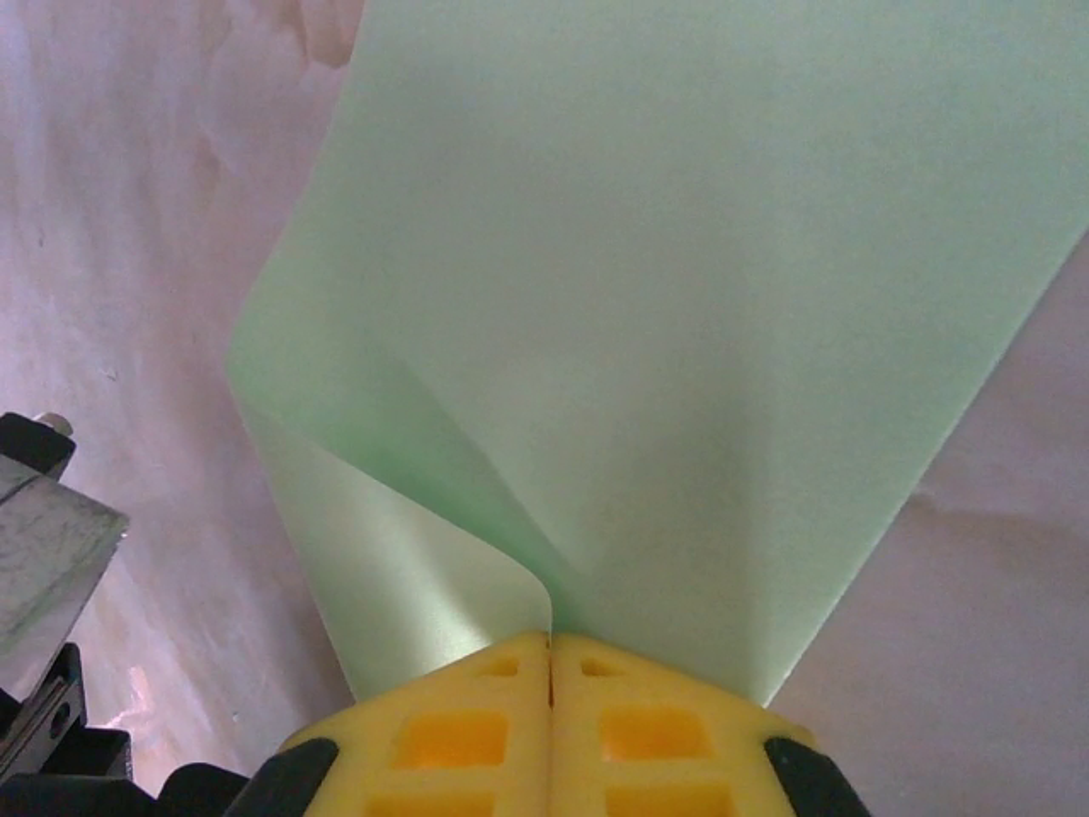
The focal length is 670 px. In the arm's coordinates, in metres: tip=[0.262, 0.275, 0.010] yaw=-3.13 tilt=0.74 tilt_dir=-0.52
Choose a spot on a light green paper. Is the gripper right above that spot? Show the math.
Light green paper: pixel (644, 285)
Going straight down, the gripper lands at: (556, 664)
Gap right in the picture ≈ 0.014 m
Gap up in the picture ≈ 0.052 m
Picture right, in the arm's axes = (cos(yaw), sin(yaw)) = (cos(-3.13), sin(-3.13)) = (-1.000, -0.012)
Picture up, in the arm's axes = (-sin(yaw), cos(yaw)) = (0.012, -1.000)
Move = gap right × picture right + gap up × picture up = 0.014 × (-1.000, -0.012) + 0.052 × (0.012, -1.000) = (-0.013, -0.052) m
Target = tip + move = (0.262, 0.275) + (-0.013, -0.052) = (0.249, 0.223) m
Length of the move = √((-0.013)² + (-0.052)²) = 0.054 m
Lined up (within 0.02 m)? 0.054 ≥ 0.02, so no
